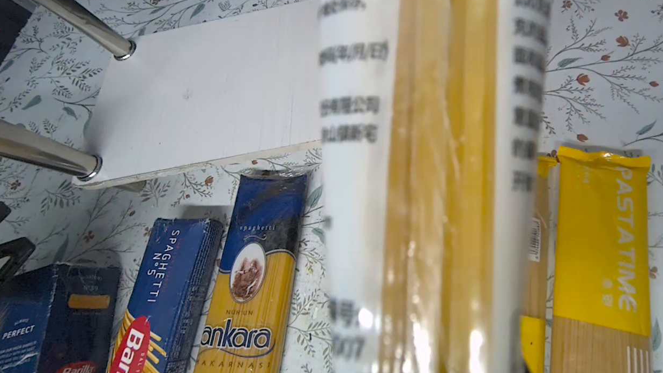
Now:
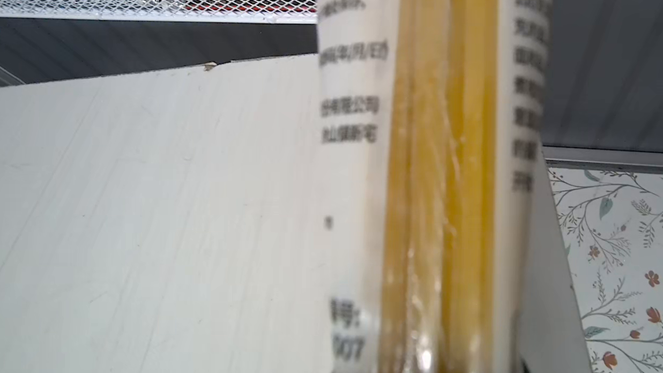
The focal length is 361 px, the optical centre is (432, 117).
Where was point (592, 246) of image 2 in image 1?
[565, 0]
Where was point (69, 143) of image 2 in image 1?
out of view
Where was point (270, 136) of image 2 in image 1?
out of view
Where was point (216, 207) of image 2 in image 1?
out of view
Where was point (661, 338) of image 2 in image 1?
[630, 56]
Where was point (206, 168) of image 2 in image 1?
out of view
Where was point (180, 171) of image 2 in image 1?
out of view
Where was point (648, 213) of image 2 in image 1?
out of view
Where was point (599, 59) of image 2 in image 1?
out of view
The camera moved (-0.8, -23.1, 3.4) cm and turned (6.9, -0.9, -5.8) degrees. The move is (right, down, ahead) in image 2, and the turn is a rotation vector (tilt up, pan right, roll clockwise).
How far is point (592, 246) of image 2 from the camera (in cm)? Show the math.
In image 1: (565, 0)
Lens distortion: small, but non-square pixels can throw off triangulation
Depth ≈ 47.6 cm
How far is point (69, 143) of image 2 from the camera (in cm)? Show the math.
In image 1: out of view, so can't triangulate
Depth ≈ 20.8 cm
